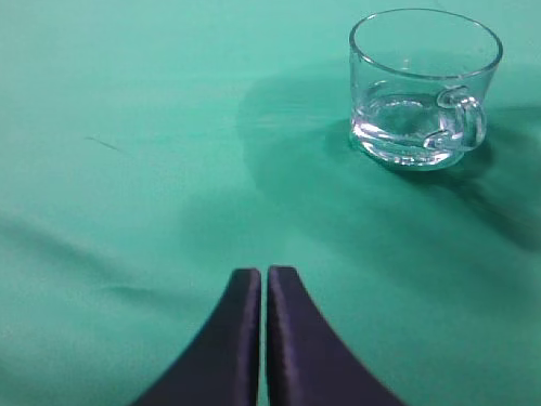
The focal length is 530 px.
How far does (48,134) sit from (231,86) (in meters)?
0.144

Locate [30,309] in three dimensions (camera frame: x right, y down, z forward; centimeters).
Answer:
(-12.3, 5.4, 27.6)

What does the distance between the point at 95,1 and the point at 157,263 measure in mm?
360

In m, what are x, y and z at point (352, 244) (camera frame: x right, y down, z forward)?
(0.046, 0.023, 0.302)

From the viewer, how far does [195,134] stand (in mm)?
380

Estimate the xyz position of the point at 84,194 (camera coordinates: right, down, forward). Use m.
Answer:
(-0.117, -0.006, 0.334)

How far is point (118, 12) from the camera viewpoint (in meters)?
0.520

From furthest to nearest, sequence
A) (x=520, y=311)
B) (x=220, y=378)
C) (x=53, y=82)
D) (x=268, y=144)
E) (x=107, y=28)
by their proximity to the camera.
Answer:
1. (x=107, y=28)
2. (x=53, y=82)
3. (x=268, y=144)
4. (x=520, y=311)
5. (x=220, y=378)

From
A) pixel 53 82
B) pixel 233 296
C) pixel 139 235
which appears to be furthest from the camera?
pixel 53 82

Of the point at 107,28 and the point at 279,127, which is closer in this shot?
the point at 279,127

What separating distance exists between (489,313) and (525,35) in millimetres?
314

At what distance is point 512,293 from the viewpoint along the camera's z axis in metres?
0.275

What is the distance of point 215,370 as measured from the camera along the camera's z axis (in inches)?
3.10

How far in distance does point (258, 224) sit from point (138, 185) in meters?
0.085

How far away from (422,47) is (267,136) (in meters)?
0.121

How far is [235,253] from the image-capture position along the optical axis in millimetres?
299

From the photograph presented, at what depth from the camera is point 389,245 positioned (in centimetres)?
30.0

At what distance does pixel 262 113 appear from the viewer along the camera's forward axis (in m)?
0.398

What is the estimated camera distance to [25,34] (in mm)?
485

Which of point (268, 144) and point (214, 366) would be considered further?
point (268, 144)

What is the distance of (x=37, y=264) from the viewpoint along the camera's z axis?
0.295 m

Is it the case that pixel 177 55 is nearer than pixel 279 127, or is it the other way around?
pixel 279 127
